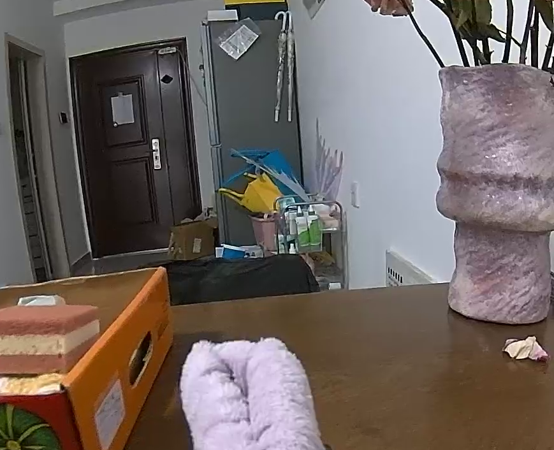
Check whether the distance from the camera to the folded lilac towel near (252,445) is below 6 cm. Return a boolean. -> False
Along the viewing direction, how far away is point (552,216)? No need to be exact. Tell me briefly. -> Point (552,216) sits about 37 cm away.
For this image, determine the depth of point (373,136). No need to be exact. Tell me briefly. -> 151 cm.
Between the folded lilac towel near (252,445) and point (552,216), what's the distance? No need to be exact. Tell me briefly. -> Looks like 37 cm.
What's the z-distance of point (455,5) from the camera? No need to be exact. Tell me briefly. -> Close to 36 cm.
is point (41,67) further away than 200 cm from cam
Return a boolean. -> True
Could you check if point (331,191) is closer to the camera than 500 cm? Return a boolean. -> True
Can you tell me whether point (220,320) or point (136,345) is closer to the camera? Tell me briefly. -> The nearer one is point (136,345).
